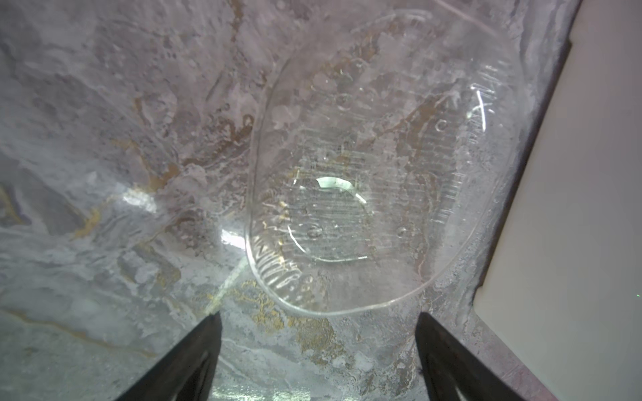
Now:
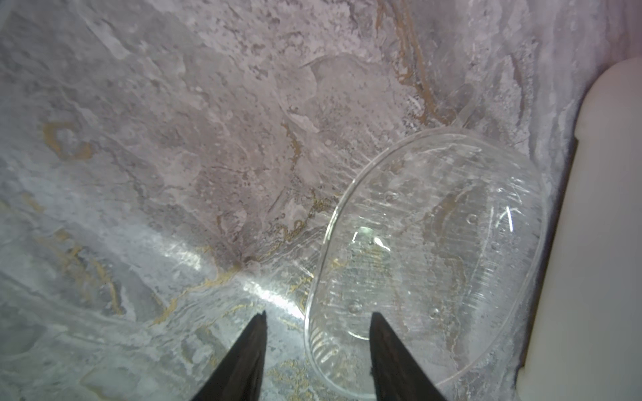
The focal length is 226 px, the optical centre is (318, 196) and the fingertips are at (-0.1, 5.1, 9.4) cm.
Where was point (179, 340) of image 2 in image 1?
[114, 257]
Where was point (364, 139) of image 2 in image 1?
[328, 5]
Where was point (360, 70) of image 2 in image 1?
out of view
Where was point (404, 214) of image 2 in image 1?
[377, 118]
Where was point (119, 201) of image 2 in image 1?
out of view
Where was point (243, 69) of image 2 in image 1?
out of view
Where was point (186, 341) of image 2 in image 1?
[124, 259]
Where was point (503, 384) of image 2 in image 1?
[462, 301]
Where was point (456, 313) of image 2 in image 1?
[425, 234]
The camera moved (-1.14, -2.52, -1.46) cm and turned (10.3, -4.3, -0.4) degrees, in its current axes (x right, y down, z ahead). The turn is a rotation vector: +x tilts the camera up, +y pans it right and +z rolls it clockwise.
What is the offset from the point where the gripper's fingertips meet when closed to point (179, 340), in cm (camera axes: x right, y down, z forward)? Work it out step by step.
Match in image 1: (114, 257)
Lens distortion: small
Without the rotation = (114, 257) rotated by (-10.3, 4.3, 0.4) degrees = (131, 296)
Disparity in x = 131 - 179 = -48 px
Pixels from centre = 131 - 318 = -187 px
Depth = (focal length * move right - pixels from centre * move ahead) / disparity = (226 * (-1.14) - (-187) * (-1.46)) / (-48) = (-257.64 - 273.02) / (-48) = -530.66 / (-48) = 11.1 cm
Right of the camera: about -6.8 cm
Down from the camera: about 6.6 cm
Offset = (right, down, depth) - fingertips = (-6.8, 6.6, 11.1) - (-0.1, 5.1, 9.4) = (-6.7, 1.5, 1.7) cm
If I closed now, would that point be between the fingertips? no
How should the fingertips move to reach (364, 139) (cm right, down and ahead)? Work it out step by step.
Match in image 1: (328, 5)
Lens distortion: small
Without the rotation = (328, 5) rotated by (-10.3, 4.3, 0.4) degrees = (344, 65)
Disparity in y = 65 - 139 = -74 px
Pixels from centre = 65 - 196 = -131 px
Depth = (focal length * move down - pixels from centre * move ahead) / disparity = (226 * (-2.52) - (-131) * (-1.46)) / (-74) = (-569.52 - 191.26) / (-74) = -760.78 / (-74) = 10.3 cm
Right of the camera = (x - centre x) * depth / focal length = (364 - 318) * 10.3 / 226 = 2.1 cm
Down from the camera = (y - centre y) * depth / focal length = (139 - 196) * 10.3 / 226 = -2.6 cm
Offset = (right, down, depth) - fingertips = (2.1, -2.6, 10.3) - (-0.1, 5.1, 9.4) = (2.2, -7.7, 0.9) cm
If I closed now, would that point be between the fingertips? no
